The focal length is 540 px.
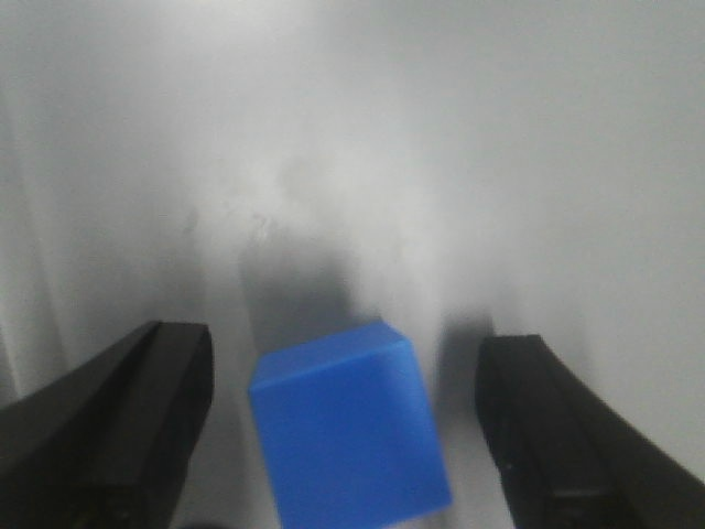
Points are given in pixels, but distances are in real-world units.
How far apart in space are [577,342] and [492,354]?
5.8 cm

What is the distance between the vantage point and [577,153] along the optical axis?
0.16 m

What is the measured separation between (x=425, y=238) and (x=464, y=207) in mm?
14

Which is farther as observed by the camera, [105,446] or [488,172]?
[488,172]

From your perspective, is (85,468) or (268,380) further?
(268,380)

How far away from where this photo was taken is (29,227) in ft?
0.48

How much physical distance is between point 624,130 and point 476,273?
0.06m

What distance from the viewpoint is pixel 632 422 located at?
16.0 centimetres

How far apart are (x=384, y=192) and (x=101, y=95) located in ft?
0.27

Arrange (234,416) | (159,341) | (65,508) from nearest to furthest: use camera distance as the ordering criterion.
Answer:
(65,508), (159,341), (234,416)

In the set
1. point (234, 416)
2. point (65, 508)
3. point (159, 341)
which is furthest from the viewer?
point (234, 416)

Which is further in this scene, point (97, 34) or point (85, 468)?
point (97, 34)

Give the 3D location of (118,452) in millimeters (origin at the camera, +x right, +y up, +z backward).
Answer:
(-32, -31, -80)

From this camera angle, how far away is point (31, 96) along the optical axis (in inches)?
5.91

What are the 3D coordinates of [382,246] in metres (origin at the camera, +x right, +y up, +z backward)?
(0.012, -0.002, -0.157)

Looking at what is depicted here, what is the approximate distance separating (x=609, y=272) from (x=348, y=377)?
0.297 ft

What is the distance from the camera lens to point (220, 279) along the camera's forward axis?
0.500 feet

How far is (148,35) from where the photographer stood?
0.15 metres

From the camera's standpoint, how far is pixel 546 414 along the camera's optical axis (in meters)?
0.09

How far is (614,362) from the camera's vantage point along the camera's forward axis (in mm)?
160

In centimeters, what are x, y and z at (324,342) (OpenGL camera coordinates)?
(-0.4, -2.7, -14.4)

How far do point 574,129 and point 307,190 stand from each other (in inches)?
3.09

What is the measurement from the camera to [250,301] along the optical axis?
0.15 metres
